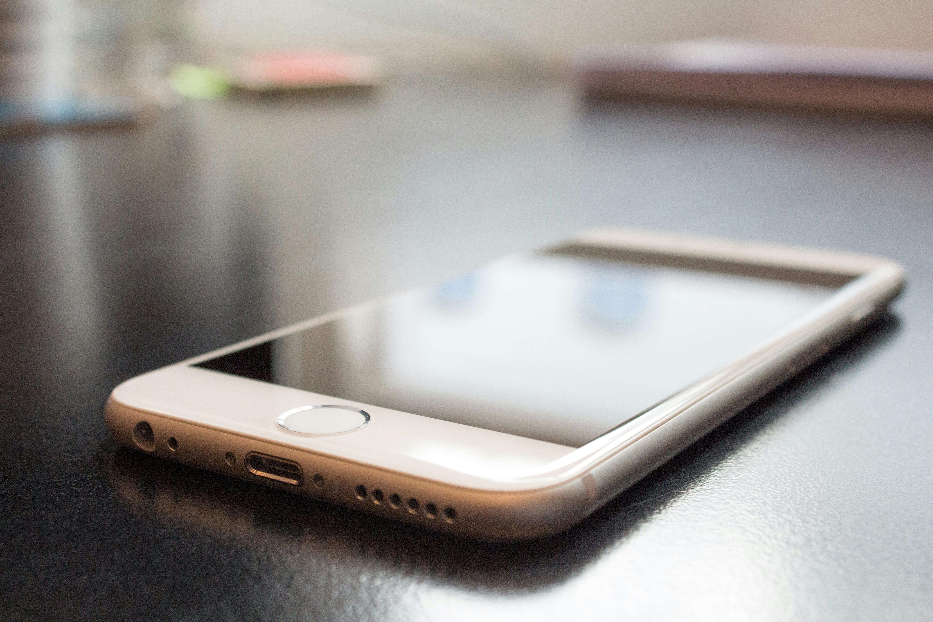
### Estimate depth: the phone screen. Answer in centimetres.
around 23 centimetres

### Estimate depth: the silver home button ring. Answer in centimetres.
around 19 centimetres

### Estimate depth: pixel [7, 498]. Answer in centimetres.
around 18 centimetres

### Estimate depth: the white iphone. Answer in centimetres.
around 21 centimetres

### Estimate depth: pixel [703, 261]. Answer in centimetres.
around 28 centimetres

### Estimate depth: pixel [851, 484]. Answer in centimetres.
around 19 centimetres

### What's the depth of pixel [832, 533] in this frame? Answer in centimetres.
around 18 centimetres

